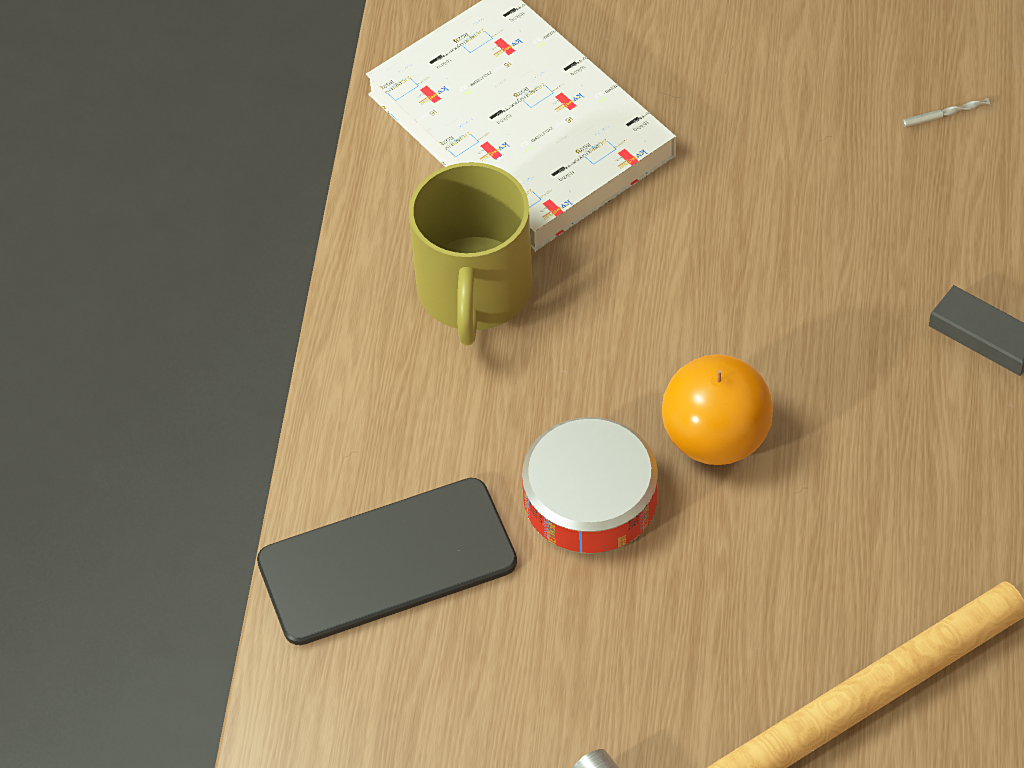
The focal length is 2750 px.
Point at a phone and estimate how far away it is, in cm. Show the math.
Pixel: (386, 561)
Edge pixels: (271, 600), (501, 520)
Size in pixels = sqrt((501 - 271)**2 + (600 - 520)**2) = 244 px
Real size ~ 15.3 cm
Distance = focal length * real size / size in pixels = 2750 * 15.3 / 244 = 172.4 cm
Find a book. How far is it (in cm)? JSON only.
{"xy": [523, 112], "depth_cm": 190.2}
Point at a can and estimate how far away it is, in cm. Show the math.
Pixel: (590, 485)
Edge pixels: (590, 417), (590, 553)
Size in pixels = 553 - 417 = 136 px
Real size ~ 8.8 cm
Distance = focal length * real size / size in pixels = 2750 * 8.8 / 136 = 177.9 cm
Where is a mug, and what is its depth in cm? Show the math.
Pixel: (471, 224)
Edge pixels: (466, 162), (476, 330)
Size in pixels = sqrt((476 - 466)**2 + (330 - 162)**2) = 168 px
Real size ~ 11.0 cm
Distance = focal length * real size / size in pixels = 2750 * 11.0 / 168 = 180.1 cm
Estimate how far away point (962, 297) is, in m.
1.81
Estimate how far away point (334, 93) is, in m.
2.93
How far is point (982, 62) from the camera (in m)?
1.94
